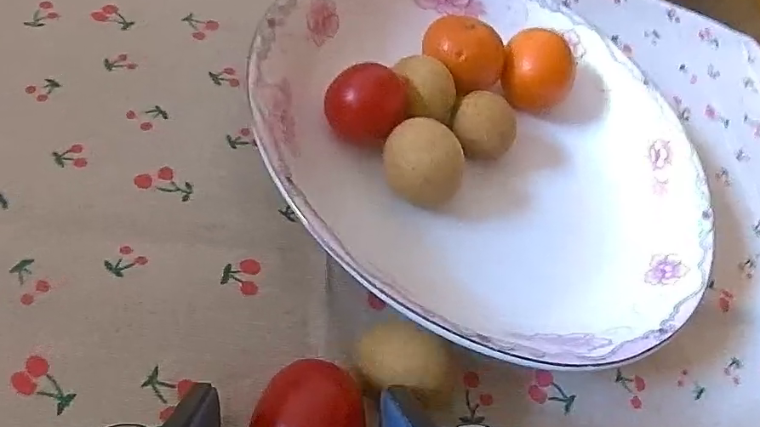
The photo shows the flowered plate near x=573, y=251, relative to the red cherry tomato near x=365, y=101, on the right.
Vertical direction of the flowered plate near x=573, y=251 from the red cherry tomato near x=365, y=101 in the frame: down
